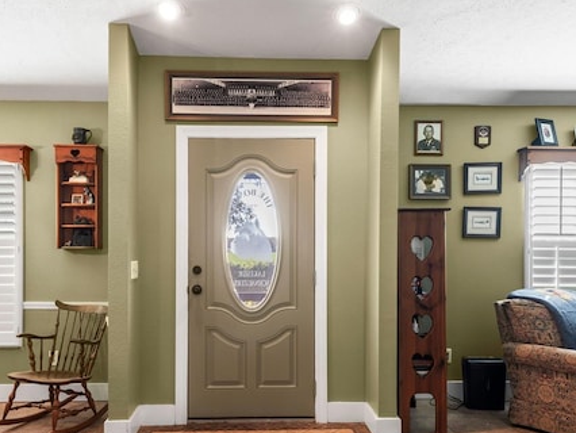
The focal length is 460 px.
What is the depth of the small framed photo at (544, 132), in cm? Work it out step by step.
Endpoints: (545, 118), (545, 146)
True size ≈ 25.3 cm
Size in the image = 146 - 118 = 28 px
Distance from the camera = focal length · true size / size in the image = 460 · 25.3 / 28 = 415.6 cm
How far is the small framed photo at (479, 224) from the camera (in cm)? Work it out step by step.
Endpoints: (462, 222), (500, 222)
True size ≈ 35.6 cm
Size in the image = 500 - 462 = 38 px
Distance from the camera = focal length · true size / size in the image = 460 · 35.6 / 38 = 430.9 cm
